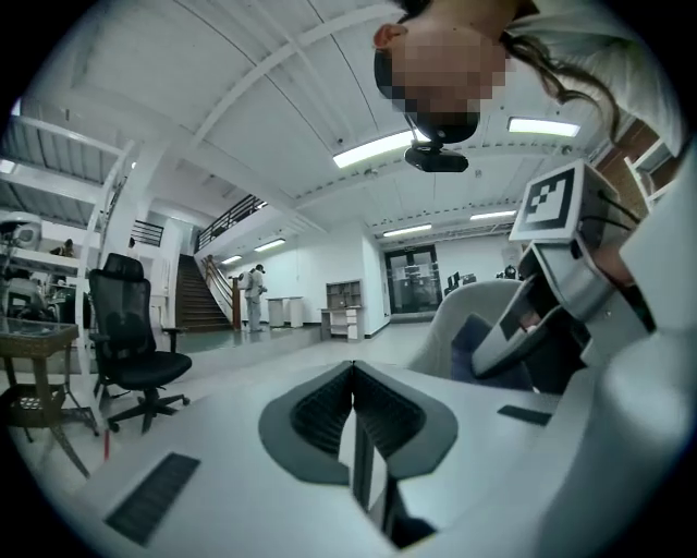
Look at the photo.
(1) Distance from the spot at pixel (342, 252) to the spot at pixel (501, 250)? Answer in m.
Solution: Straight line: 5.04 m.
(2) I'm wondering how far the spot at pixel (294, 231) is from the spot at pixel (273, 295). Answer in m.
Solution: Straight line: 1.99 m.
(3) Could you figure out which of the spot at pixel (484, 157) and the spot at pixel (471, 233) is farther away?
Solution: The spot at pixel (471, 233), it's more distant.
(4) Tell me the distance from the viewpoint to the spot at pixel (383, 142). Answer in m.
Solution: Its depth is about 1.46 m.
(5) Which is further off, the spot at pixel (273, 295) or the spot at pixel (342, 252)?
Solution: The spot at pixel (273, 295).
